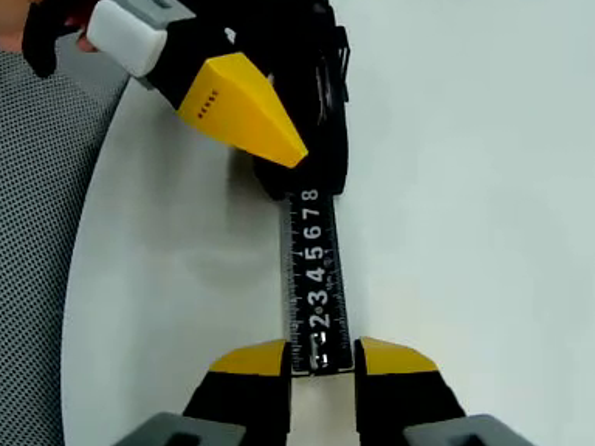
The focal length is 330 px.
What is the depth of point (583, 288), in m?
0.13
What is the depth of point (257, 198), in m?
0.17
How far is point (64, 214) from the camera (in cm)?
19.0
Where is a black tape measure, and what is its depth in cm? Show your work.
Location: (312, 264)
Edge pixels: (286, 284), (340, 280)
Size in pixels = sqrt((340 - 286)^2 + (284 - 280)^2) = 54 px
True size: about 2.2 cm
Depth = focal length * true size / size in pixels = 330 * 2.2 / 54 = 13.4 cm
